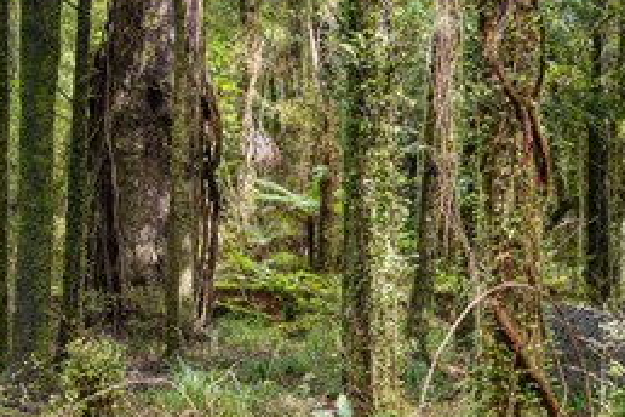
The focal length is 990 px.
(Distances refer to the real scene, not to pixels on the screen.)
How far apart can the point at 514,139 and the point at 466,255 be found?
59 cm

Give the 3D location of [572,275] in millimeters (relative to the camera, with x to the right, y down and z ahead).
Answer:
(4516, 1155, 17025)

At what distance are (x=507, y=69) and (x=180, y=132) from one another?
4.20 metres

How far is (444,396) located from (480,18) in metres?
4.16

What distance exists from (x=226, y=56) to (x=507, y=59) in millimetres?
13591

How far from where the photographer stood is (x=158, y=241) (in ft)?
33.0

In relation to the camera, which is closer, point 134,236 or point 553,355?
point 553,355

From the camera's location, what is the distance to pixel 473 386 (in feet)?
14.6

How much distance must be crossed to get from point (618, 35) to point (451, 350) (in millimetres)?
8015

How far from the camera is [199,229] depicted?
34.9ft

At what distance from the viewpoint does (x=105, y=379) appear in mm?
5253

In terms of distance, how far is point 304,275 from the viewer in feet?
50.4

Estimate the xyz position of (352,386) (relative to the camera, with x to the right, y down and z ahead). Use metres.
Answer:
(0.29, 1.27, 7.04)

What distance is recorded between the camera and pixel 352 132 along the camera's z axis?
6.98m

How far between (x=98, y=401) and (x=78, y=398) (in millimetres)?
112

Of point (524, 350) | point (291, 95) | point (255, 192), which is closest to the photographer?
point (524, 350)

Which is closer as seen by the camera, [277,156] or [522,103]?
[522,103]

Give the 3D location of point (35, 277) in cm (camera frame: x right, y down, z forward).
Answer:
(-187, 47, 677)

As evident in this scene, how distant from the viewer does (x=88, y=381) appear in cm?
523

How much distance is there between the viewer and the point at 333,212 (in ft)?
60.0

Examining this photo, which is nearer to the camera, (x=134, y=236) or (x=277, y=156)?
(x=134, y=236)

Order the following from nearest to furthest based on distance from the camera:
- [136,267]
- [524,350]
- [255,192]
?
[524,350] → [136,267] → [255,192]

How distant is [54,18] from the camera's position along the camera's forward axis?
22.8ft
